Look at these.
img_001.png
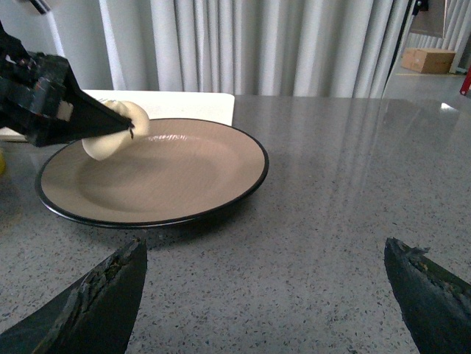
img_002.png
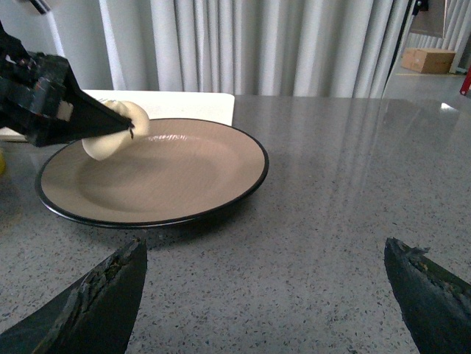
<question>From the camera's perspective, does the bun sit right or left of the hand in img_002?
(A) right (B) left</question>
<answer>B</answer>
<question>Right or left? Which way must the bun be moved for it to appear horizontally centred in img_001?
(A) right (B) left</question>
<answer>A</answer>
